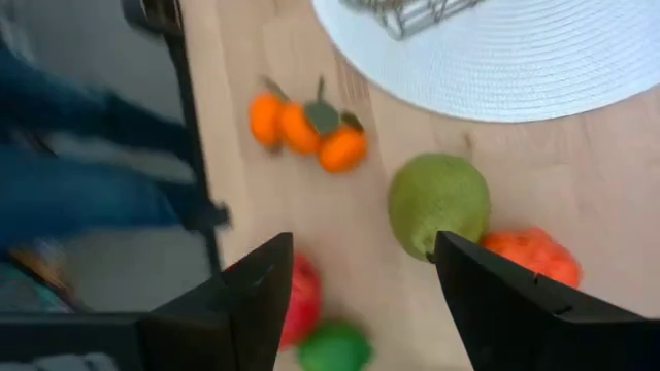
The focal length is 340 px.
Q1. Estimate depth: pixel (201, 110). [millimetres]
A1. 354 mm

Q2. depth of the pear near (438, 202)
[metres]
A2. 0.211 m

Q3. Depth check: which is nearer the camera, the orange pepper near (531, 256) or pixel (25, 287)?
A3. the orange pepper near (531, 256)

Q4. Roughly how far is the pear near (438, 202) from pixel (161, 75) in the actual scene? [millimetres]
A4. 1470 mm

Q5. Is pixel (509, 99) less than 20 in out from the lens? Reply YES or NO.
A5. YES

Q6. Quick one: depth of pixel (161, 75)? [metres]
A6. 1.371 m

